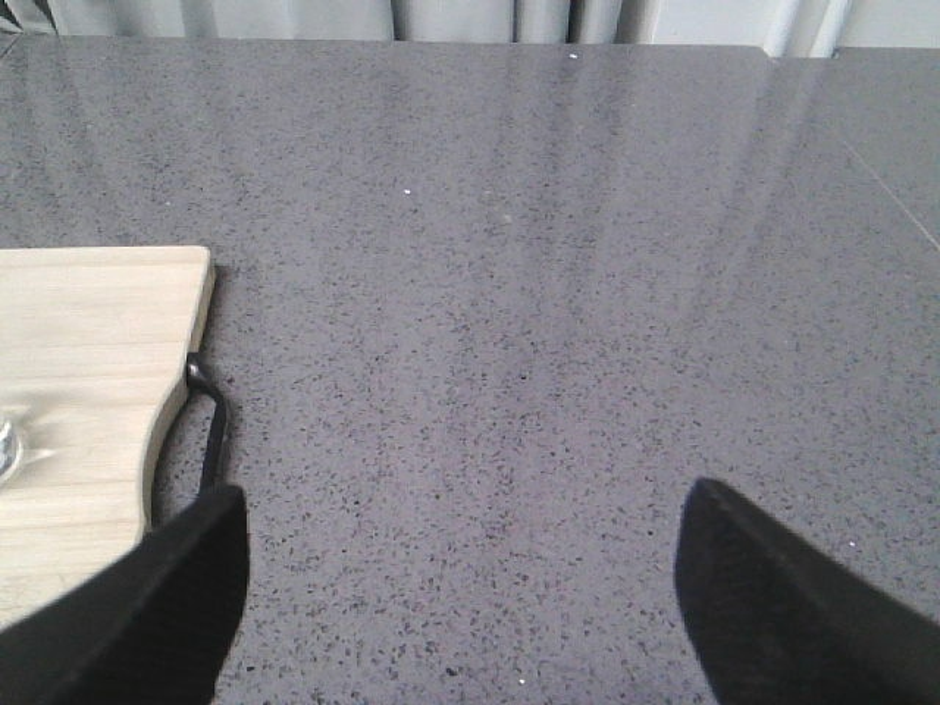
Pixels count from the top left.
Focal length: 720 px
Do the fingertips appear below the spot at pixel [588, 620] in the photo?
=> No
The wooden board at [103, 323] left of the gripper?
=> Yes
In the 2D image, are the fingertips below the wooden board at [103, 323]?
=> Yes
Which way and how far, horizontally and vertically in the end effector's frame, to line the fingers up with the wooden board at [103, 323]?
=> 7.1in left, 1.9in down
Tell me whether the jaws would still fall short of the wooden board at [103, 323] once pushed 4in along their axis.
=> Yes
